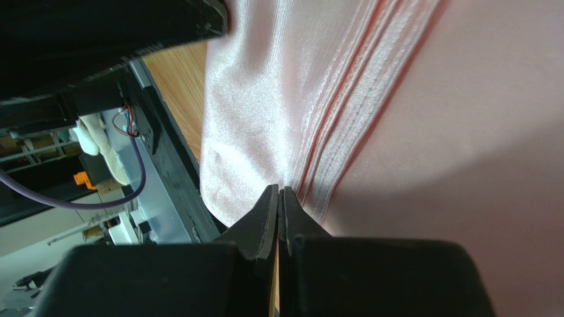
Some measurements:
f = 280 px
Q: Checking: how far is the point at 110,196 from my camera right now? Reply in plain English.
A: By my estimate, the point at 110,196 is 362.6 cm from the camera.
Q: distance camera the hemmed napkin @ 424,132
Reply in plain English.
A: The depth of the hemmed napkin @ 424,132 is 8.7 cm.
Q: Would the point at 326,30 be more than 20 cm from the camera in this shot?
A: No.
Q: What's the length of the vector from the hemmed napkin @ 424,132 to the point at 95,54? Reply in plain English.
A: The hemmed napkin @ 424,132 and the point at 95,54 are 11.3 cm apart.
Q: Seen from the camera, which is farther off, the point at 506,219 or the point at 95,54? Reply in plain English.
A: Of the point at 506,219 and the point at 95,54, the more distant from the viewpoint is the point at 95,54.
